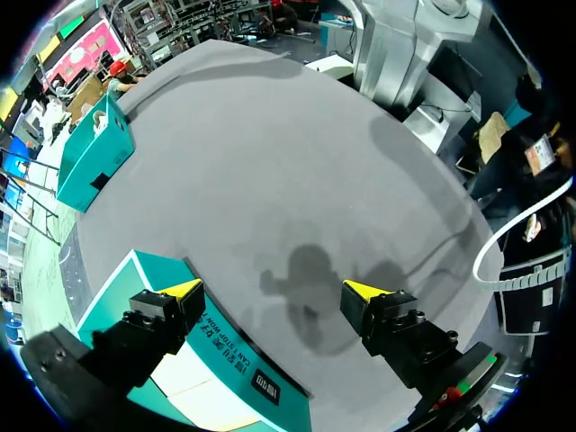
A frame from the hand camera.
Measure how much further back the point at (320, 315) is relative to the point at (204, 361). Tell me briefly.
0.132 m.
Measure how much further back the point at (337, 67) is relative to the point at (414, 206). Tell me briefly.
0.471 m.
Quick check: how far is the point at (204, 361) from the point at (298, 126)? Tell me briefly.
They're about 0.463 m apart.
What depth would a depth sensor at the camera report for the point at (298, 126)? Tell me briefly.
Close to 0.404 m.
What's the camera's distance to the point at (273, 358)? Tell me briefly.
Maybe 0.265 m.
